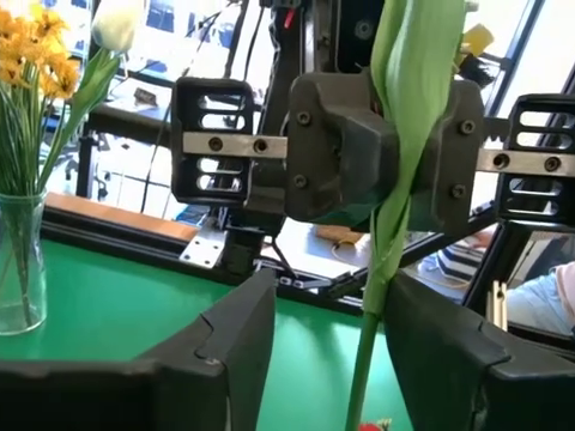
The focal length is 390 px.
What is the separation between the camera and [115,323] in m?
0.430

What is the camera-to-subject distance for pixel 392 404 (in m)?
0.422

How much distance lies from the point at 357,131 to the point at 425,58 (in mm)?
28

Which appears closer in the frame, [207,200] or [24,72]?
[207,200]

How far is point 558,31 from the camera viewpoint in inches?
105.35

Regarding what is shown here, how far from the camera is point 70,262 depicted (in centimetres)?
51.6

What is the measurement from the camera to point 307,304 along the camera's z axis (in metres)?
0.566

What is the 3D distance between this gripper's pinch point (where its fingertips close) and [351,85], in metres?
0.074

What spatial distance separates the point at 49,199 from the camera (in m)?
0.660

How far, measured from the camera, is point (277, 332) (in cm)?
49.1

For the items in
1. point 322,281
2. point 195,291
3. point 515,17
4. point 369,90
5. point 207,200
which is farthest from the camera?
point 515,17

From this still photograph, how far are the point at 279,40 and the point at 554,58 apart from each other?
3.115 m

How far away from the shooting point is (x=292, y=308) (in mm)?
550

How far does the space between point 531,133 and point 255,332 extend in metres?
0.136

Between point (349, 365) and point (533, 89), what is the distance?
3.155 meters

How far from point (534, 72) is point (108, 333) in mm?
3345

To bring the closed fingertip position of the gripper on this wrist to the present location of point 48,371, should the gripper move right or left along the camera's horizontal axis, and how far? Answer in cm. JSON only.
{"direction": "left", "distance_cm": 3.3}

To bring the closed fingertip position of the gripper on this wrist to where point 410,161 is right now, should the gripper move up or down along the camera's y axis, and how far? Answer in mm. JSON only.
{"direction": "up", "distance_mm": 33}

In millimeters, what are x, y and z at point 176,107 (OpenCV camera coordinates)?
(-45, -44, 158)

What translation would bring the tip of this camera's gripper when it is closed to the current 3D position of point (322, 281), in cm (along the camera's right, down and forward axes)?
(4.2, 8.2, 48.7)

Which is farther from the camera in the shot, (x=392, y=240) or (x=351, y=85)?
(x=351, y=85)

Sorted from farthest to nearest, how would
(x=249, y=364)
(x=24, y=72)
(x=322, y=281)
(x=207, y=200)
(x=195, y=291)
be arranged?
(x=322, y=281) → (x=195, y=291) → (x=24, y=72) → (x=207, y=200) → (x=249, y=364)

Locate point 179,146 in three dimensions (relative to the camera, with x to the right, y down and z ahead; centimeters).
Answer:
(-4.4, -2.8, 16.0)

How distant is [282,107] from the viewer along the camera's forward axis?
1.574 ft

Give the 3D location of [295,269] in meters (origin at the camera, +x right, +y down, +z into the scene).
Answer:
(0.012, 0.085, 0.609)

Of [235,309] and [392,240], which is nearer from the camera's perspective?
[235,309]

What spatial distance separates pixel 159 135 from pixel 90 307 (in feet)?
1.615
